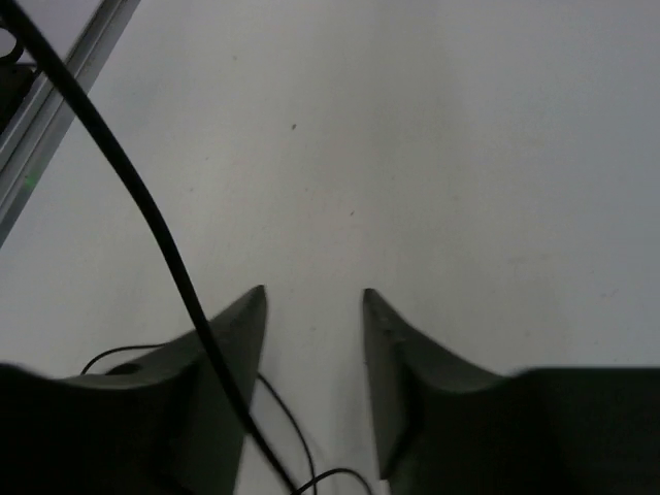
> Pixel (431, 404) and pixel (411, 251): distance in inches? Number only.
9.1
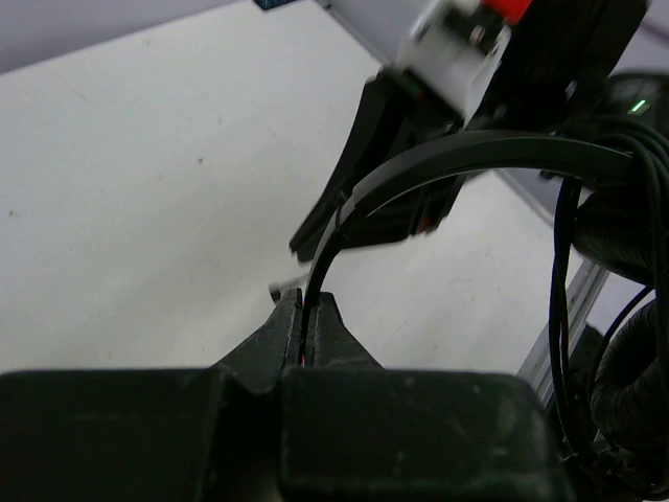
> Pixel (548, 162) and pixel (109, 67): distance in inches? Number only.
23.8
